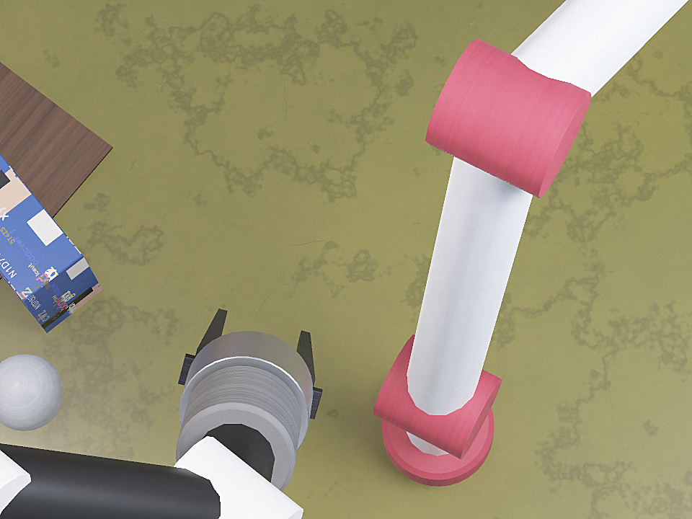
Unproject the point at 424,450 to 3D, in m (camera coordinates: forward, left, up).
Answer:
(1.505, -0.057, -0.137)

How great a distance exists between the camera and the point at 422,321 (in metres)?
1.32

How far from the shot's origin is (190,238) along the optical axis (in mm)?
1604

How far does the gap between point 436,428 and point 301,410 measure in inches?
5.53

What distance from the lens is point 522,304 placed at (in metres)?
1.58

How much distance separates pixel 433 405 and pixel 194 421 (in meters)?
0.21

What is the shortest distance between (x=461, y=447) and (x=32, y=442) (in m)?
0.35

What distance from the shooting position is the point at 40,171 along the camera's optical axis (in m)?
1.62

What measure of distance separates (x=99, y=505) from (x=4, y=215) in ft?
1.49

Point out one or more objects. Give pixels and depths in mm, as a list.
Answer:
- ball (29, 392): 1519 mm

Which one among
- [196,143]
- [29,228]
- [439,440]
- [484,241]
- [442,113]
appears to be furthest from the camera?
[196,143]

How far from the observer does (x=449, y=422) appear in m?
1.40

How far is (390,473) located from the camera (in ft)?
5.07

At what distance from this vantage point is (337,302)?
158.5cm

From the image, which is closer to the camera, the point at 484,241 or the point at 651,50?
the point at 484,241

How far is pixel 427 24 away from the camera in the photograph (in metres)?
1.65

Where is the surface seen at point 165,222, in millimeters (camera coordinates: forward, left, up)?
(1609, 139, 29)

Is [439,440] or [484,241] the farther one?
[439,440]
